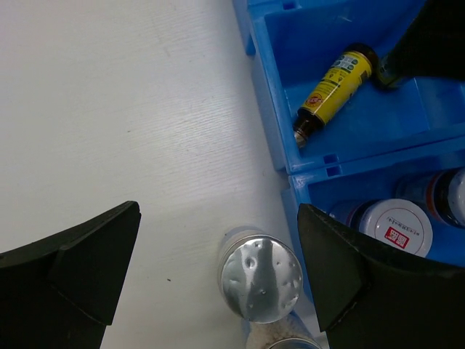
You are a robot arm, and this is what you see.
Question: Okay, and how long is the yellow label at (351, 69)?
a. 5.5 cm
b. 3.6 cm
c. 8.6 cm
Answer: c. 8.6 cm

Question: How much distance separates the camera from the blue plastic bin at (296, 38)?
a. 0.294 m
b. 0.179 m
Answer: a. 0.294 m

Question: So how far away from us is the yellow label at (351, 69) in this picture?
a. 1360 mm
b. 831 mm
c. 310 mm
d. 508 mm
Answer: c. 310 mm

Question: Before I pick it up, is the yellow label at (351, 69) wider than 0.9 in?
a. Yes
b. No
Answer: a. Yes

